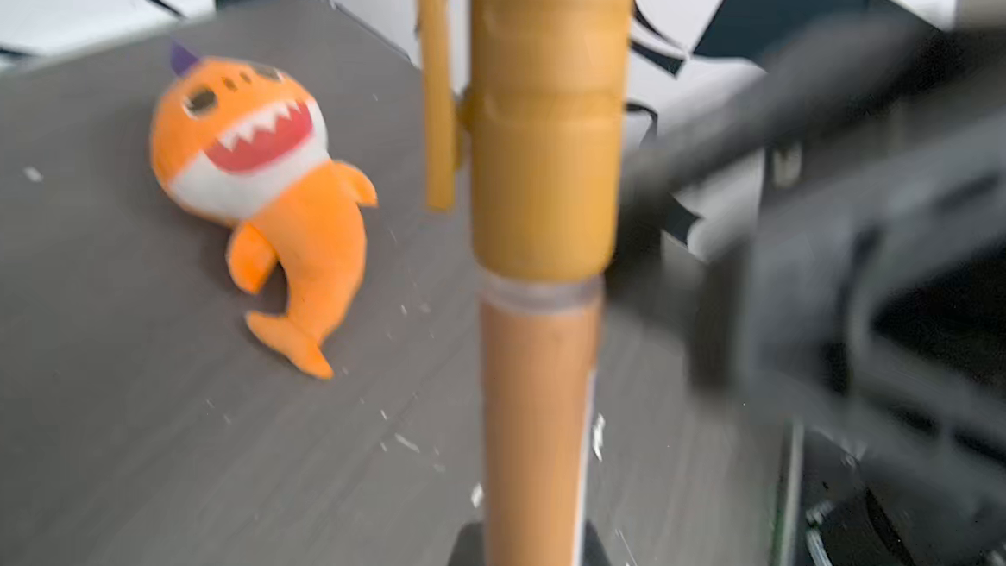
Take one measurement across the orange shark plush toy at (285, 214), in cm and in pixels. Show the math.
True span: about 22.6 cm
Edges: (181, 47), (346, 313)
Span in the image = sqrt((346 - 181)^2 + (313 - 47)^2) = 313 px
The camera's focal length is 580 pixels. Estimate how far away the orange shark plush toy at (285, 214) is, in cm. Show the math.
Depth = focal length * true span / span in the image = 580 * 22.6 / 313 = 41.9 cm
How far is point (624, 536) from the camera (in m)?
0.41
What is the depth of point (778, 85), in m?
0.08
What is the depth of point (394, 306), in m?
0.46
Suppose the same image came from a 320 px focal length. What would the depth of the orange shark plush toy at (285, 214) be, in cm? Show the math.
Depth = focal length * true span / span in the image = 320 * 22.6 / 313 = 23.1 cm
